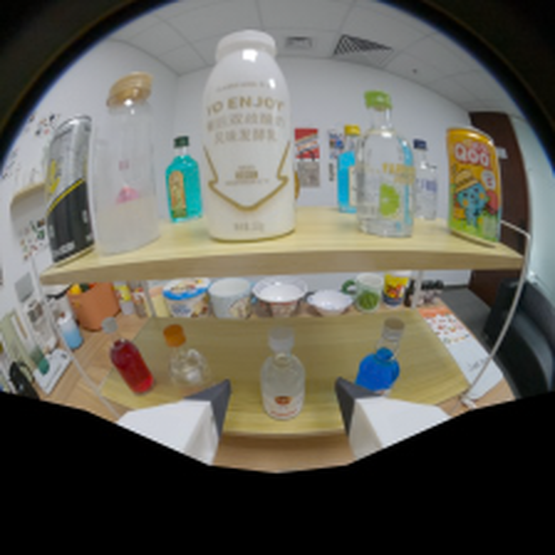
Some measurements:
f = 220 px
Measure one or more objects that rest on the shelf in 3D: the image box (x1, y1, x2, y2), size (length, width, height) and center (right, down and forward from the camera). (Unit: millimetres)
- clear glass bottle: [260, 327, 305, 419], [37, 24, 99], [4, 89, 164] mm
- clear glass bottle: [164, 325, 211, 387], [35, 19, 97], [-77, 91, 172] mm

